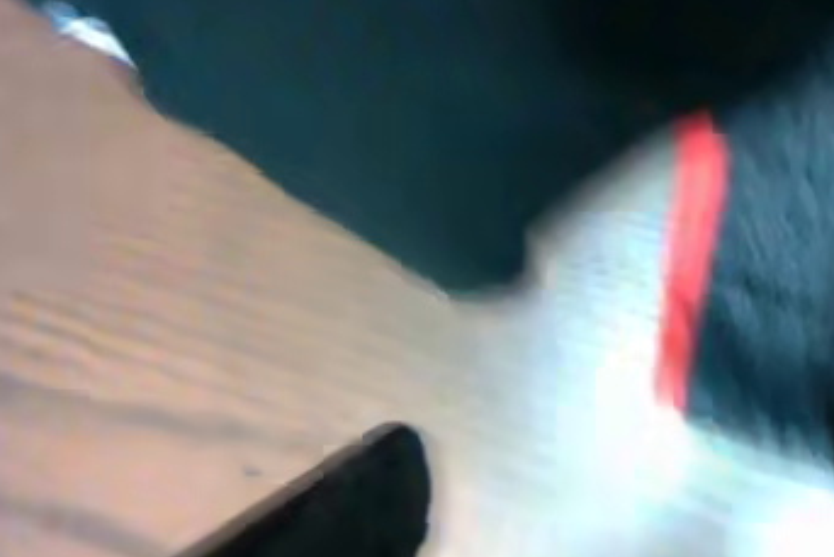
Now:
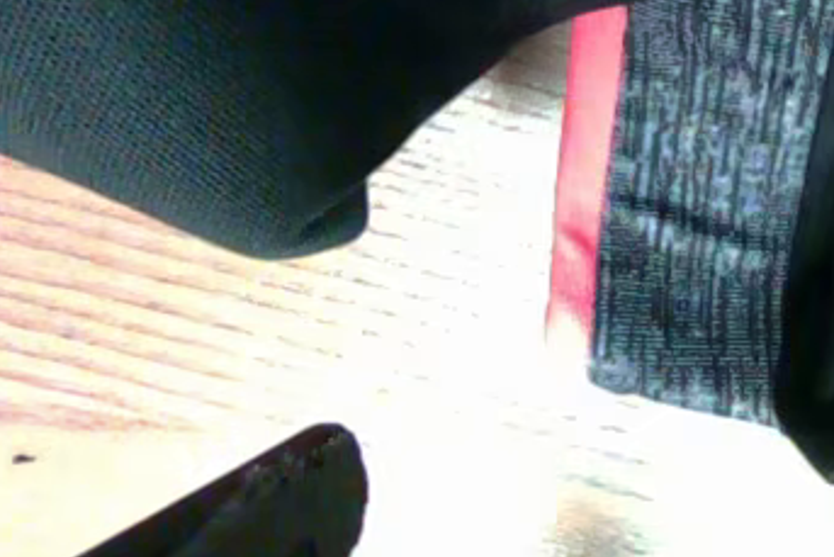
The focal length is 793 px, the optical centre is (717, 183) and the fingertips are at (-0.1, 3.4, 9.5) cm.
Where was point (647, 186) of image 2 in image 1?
[737, 271]
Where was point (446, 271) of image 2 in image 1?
[582, 336]
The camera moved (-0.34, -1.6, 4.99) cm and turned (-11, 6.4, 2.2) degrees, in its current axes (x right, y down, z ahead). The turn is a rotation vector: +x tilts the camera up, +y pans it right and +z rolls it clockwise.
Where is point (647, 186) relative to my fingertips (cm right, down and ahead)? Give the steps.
Same point in image 1: (737, 271)
Lens distortion: small
With the camera's turn undone = (737, 271) rotated by (11, -6.4, -2.2) degrees = (648, 119)
Parallax in y = 119 - 186 = -67 px
Pixels from centre = 119 - 183 = -64 px
Depth = (focal length * move down - pixels from centre * move ahead) / parallax = (793 * (-1.6) - (-64) * 4.99) / (-67) = (-1268.8 - (-319.36)) / (-67) = -949.44 / (-67) = 14.2 cm
Right of the camera = (x - centre x) * depth / focal length = (647 - 717) * 14.2 / 793 = -1.3 cm
Down from the camera = (y - centre y) * depth / focal length = (186 - 183) * 14.2 / 793 = 0.1 cm
Offset = (right, down, depth) - fingertips = (-1.3, 0.1, 14.2) - (-0.1, 3.4, 9.5) = (-1.2, -3.3, 4.7) cm
Between the fingers? no
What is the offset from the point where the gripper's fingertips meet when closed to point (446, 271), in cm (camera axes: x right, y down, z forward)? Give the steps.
Same point in image 1: (582, 336)
Lens distortion: small
With the camera's turn undone = (582, 336) rotated by (11, -6.4, -2.2) degrees = (495, 190)
Parallax in y = 190 - 271 = -81 px
Pixels from centre = 190 - 183 = 7 px
Depth = (focal length * move down - pixels from centre * move ahead) / parallax = (793 * (-1.6) - 7 * 4.99) / (-81) = (-1268.8 - 34.93) / (-81) = -1303.73 / (-81) = 16.1 cm
Right of the camera = (x - centre x) * depth / focal length = (446 - 717) * 16.1 / 793 = -5.5 cm
Down from the camera = (y - centre y) * depth / focal length = (271 - 183) * 16.1 / 793 = 1.8 cm
Offset = (right, down, depth) - fingertips = (-5.5, 1.8, 16.1) - (-0.1, 3.4, 9.5) = (-5.4, -1.6, 6.6) cm
Between the fingers? no
